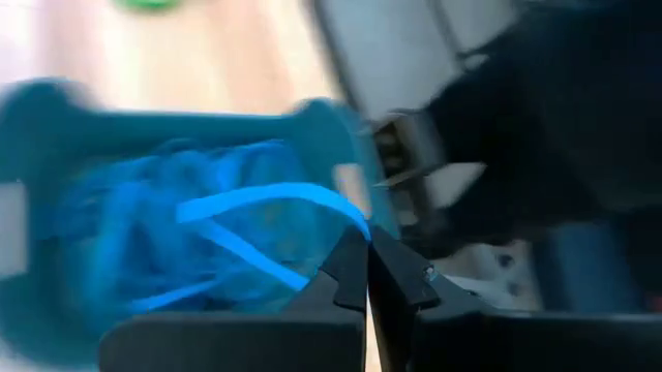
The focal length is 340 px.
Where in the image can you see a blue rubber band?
(271, 196)

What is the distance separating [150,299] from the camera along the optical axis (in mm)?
138

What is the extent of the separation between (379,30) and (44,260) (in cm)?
180.0

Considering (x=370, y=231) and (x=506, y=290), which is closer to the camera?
(x=370, y=231)

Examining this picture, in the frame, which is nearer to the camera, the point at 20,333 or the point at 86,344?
the point at 20,333

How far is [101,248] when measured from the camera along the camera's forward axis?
0.139m

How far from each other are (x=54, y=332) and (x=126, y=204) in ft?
0.173

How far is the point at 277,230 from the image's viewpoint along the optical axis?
20.1cm

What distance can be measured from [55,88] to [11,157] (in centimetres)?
3.0

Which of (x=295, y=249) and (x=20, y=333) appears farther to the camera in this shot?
(x=295, y=249)

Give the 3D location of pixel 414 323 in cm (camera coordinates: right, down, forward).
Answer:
(1.5, 2.4, 6.1)

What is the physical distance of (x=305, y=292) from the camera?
65 mm

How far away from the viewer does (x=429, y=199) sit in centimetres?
23.0

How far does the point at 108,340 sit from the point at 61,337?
4.52 inches

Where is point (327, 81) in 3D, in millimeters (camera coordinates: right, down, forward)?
(-5, -88, 274)

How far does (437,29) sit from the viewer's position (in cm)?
197.9

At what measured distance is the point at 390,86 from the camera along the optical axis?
1.591 metres

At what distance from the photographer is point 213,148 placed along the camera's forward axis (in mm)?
186
